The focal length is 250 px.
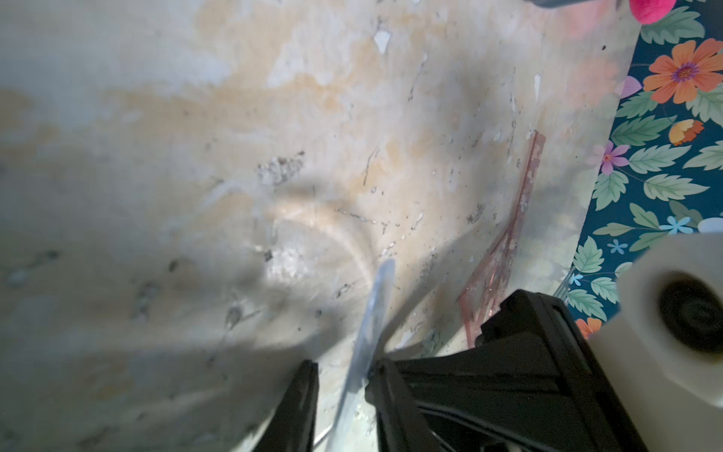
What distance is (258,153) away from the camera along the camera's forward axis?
62 millimetres

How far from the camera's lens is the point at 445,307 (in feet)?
0.501

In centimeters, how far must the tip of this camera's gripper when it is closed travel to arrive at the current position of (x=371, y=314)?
2.1

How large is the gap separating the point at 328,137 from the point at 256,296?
0.047 meters

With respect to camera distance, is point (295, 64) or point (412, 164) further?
point (412, 164)

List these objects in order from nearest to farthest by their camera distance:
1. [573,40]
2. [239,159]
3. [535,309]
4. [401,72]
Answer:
[239,159] → [401,72] → [535,309] → [573,40]

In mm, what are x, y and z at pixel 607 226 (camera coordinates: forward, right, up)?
(525, 536, 1)

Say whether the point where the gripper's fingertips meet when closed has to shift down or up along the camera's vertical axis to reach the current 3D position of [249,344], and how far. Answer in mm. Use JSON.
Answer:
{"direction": "up", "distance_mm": 20}

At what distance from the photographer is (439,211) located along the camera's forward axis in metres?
0.123

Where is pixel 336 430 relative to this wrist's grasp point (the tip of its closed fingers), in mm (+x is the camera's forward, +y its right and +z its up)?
(13, -6, -31)

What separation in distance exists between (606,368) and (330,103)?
14.9cm

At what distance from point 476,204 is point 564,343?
7.5 centimetres

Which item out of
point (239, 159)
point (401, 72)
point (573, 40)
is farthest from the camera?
point (573, 40)

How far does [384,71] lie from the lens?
3.20 inches

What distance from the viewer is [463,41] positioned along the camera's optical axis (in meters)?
0.104

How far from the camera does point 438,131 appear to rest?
107mm

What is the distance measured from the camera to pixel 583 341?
11.6cm

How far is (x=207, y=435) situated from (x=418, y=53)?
12.9cm

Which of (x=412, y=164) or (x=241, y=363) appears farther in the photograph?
(x=412, y=164)

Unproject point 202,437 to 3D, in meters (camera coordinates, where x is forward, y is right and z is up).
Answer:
(0.069, -0.040, -0.054)

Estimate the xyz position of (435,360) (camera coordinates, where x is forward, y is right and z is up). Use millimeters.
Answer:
(109, 37, -54)

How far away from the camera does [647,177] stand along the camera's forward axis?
1.574ft

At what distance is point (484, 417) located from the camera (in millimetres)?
95

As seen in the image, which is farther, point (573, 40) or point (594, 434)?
point (573, 40)

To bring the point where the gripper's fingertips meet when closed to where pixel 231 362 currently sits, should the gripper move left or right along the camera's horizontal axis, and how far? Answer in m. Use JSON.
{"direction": "left", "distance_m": 0.033}

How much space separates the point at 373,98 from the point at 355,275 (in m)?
0.057

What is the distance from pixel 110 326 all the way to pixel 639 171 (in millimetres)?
753
